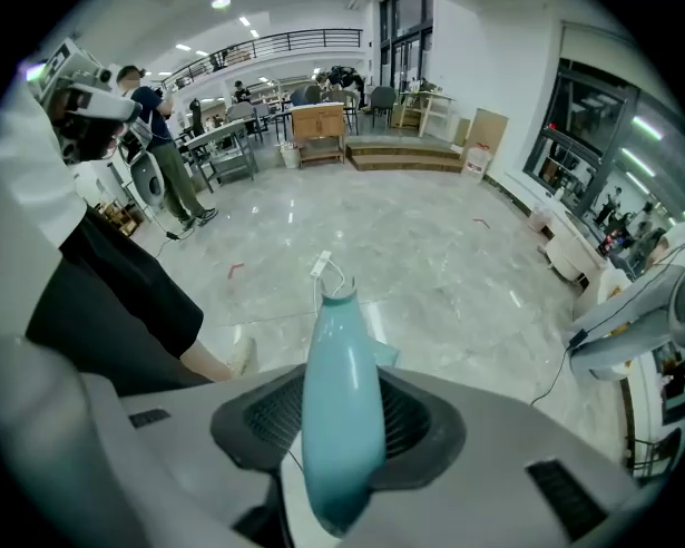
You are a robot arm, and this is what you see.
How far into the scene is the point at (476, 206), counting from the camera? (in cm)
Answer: 140.2 centimetres
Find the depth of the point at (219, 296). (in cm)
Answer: 88.5 centimetres
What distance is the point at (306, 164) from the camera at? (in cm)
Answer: 207.5 centimetres
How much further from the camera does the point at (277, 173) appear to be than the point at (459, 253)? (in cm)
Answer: 94.0 centimetres
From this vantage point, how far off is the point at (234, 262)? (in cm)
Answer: 105.0 centimetres
